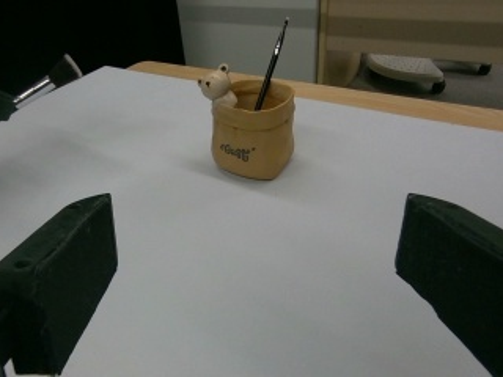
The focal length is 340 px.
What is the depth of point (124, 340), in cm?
22.5
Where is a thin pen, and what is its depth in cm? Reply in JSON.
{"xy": [280, 38], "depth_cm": 32.7}
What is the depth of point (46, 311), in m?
0.06
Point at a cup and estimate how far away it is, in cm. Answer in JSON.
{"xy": [252, 134], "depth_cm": 30.5}
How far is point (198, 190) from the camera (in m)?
0.34
